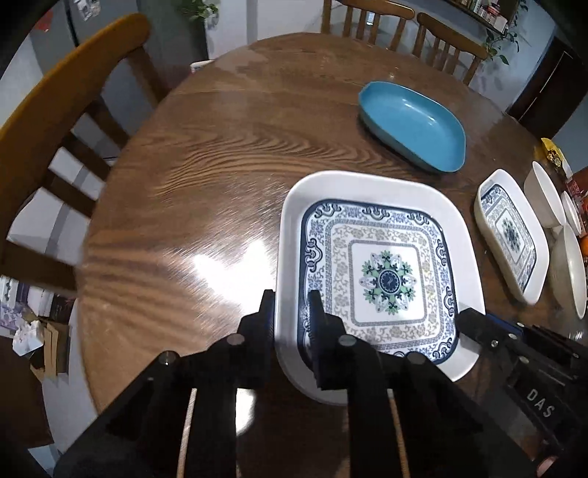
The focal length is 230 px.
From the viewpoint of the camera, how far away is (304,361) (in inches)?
4.50

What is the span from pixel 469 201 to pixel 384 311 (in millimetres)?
161

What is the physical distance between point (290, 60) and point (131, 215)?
0.975ft

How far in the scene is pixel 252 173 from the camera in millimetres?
167

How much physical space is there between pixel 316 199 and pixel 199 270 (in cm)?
9.3

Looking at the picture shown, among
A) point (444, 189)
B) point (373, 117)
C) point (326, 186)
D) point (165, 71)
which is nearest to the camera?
point (326, 186)

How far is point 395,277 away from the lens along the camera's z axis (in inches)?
5.55

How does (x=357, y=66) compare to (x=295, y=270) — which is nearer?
(x=295, y=270)

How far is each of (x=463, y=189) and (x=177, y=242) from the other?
0.271 metres

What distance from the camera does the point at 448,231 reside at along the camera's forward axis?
0.157 m

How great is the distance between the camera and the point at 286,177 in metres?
0.168

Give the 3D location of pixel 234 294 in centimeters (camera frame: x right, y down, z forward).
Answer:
(-3.7, 3.3, 13.2)

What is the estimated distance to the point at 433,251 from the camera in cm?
15.1

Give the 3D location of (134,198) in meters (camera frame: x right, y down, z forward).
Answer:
(-0.134, -0.035, 0.152)

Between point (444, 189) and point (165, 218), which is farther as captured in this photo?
point (444, 189)

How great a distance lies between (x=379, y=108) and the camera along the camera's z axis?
0.729 ft

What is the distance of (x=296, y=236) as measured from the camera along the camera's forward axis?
0.482 feet

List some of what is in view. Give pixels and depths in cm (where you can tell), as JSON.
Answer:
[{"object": "round wooden table", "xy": [206, 154], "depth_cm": 17.2}, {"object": "white bowls", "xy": [544, 198]}]
